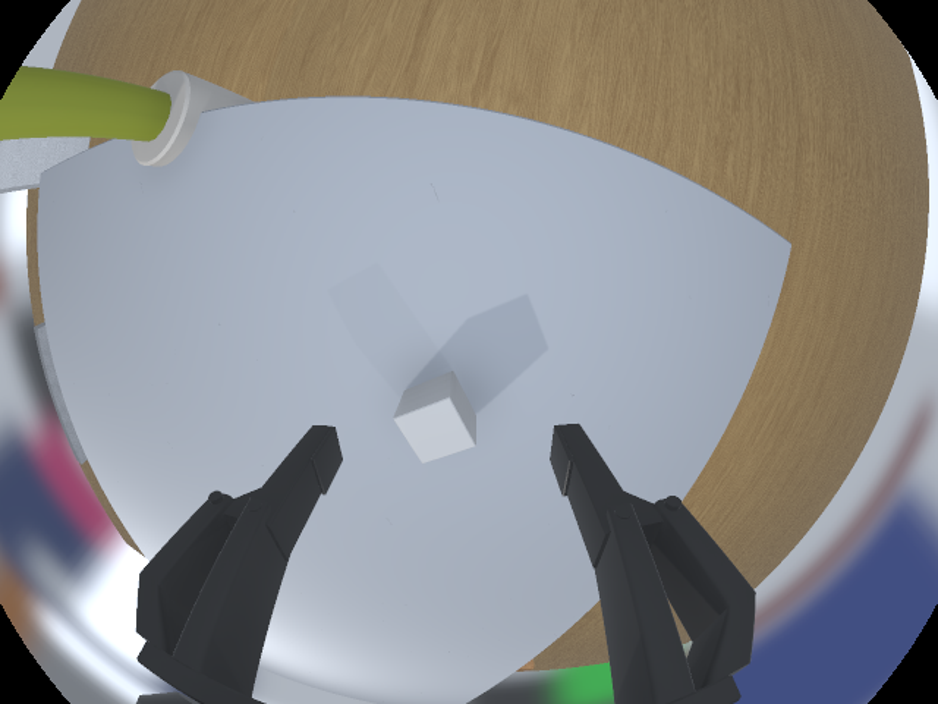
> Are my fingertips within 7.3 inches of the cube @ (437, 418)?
Yep
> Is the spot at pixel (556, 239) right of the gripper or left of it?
Right
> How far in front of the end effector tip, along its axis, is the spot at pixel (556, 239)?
Around 11.4 centimetres
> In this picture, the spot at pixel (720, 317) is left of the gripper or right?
Right
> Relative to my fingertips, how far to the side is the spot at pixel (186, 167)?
Left 22.7 centimetres
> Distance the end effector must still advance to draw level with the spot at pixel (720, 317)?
Around 11.3 centimetres
